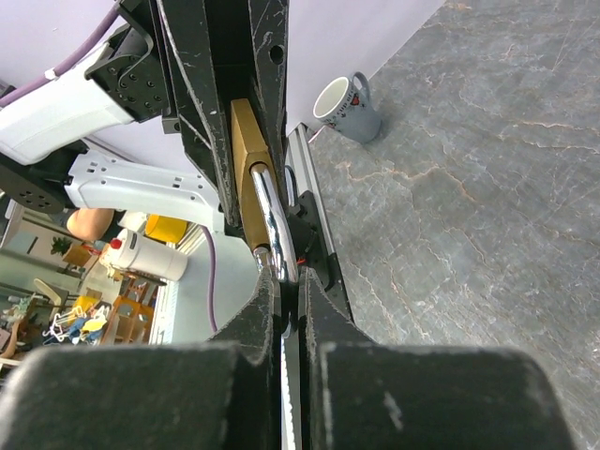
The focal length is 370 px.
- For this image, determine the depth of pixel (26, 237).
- 4413 mm
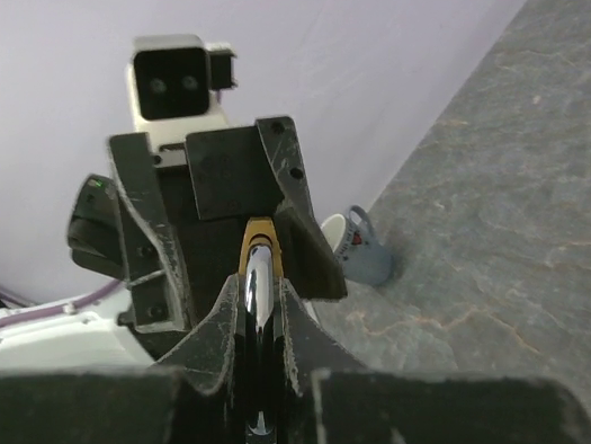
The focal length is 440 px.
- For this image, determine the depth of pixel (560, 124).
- 440 mm
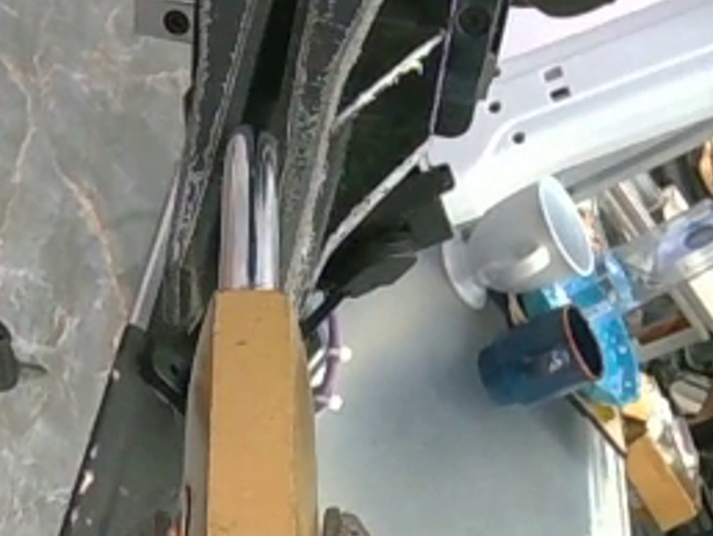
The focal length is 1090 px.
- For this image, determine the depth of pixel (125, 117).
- 609 mm
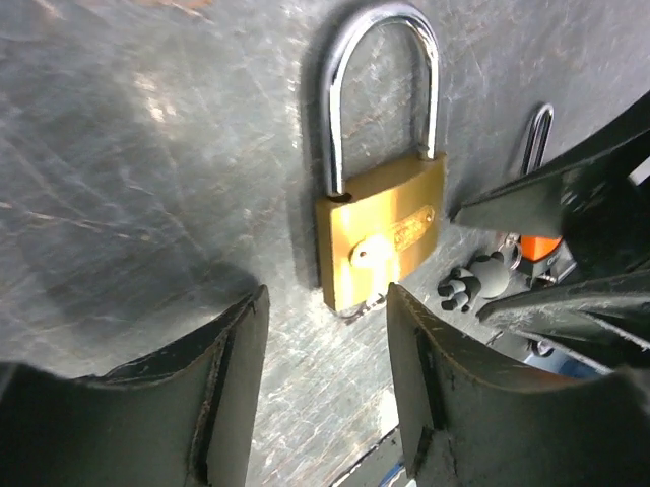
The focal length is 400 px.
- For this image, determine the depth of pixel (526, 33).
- 195 mm
